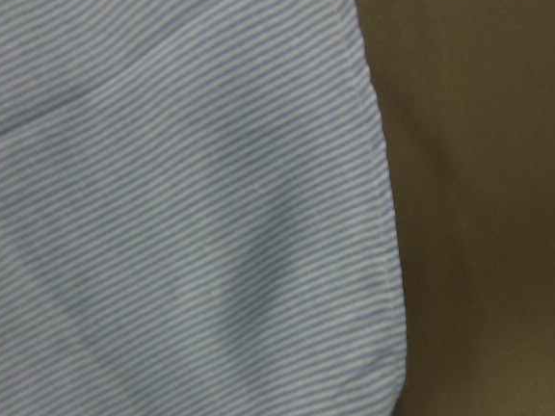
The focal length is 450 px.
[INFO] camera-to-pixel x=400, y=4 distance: 14 cm
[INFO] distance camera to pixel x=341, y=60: 13 cm
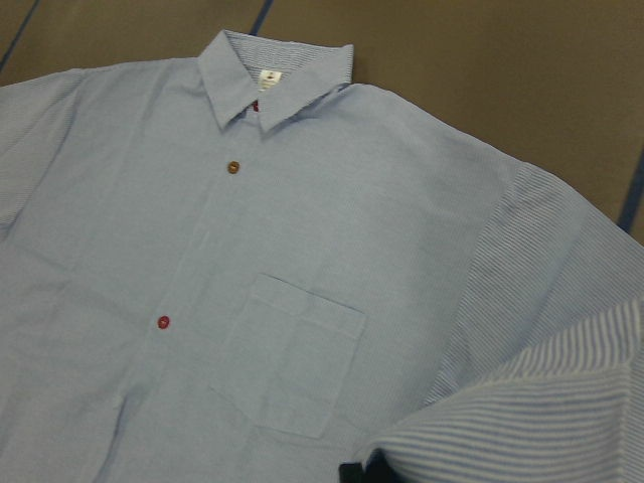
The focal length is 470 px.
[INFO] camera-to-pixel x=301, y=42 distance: 46 cm
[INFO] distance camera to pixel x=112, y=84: 53 cm
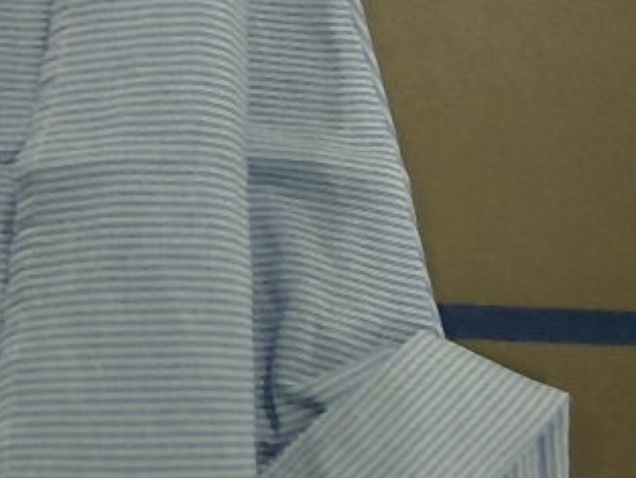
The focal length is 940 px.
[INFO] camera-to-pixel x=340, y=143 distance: 26 cm
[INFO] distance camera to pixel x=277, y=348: 25 cm
